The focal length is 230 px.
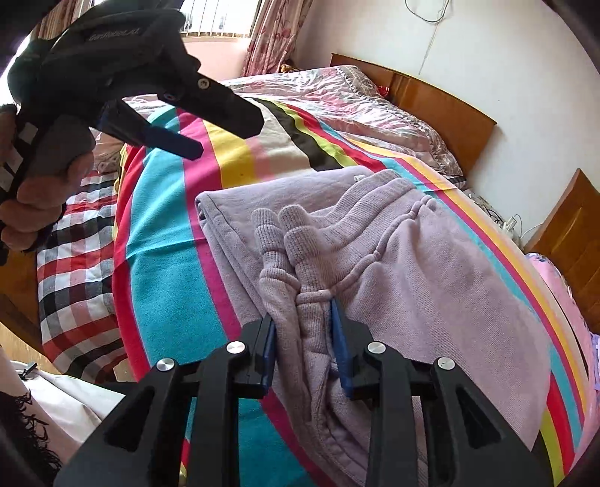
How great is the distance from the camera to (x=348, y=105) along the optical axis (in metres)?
1.257

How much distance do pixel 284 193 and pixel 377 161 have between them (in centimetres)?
25.3

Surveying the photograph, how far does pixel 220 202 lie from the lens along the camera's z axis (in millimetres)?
178

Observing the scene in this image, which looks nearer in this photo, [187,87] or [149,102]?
[187,87]

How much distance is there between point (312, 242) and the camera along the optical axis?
132 mm

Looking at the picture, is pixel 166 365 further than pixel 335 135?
No

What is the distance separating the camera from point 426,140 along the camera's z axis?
3.546 feet

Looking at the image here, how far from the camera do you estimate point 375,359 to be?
69mm

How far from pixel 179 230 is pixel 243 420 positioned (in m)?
0.158

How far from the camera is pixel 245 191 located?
19.7 centimetres

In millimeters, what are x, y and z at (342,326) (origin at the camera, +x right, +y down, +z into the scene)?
(17, 32, 90)

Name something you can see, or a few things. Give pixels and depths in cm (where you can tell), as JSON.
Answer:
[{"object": "pants", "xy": [431, 299], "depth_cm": 10.9}, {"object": "bedspread", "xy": [164, 239], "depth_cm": 17.4}, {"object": "plaid sheet", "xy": [78, 255]}]

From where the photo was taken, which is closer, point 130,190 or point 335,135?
point 130,190

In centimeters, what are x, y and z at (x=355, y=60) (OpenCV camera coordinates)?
(45.5, -156.8, 142.0)

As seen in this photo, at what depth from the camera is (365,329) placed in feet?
0.290

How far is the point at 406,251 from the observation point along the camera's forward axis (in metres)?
0.130

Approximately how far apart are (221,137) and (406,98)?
63.66 inches

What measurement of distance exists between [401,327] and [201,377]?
98 mm
